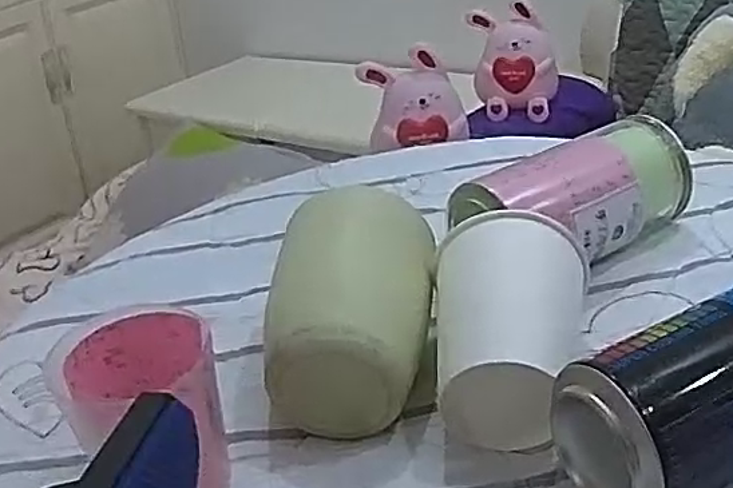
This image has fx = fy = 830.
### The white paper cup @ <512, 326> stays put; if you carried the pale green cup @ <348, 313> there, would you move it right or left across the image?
right

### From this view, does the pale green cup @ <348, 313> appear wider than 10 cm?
no

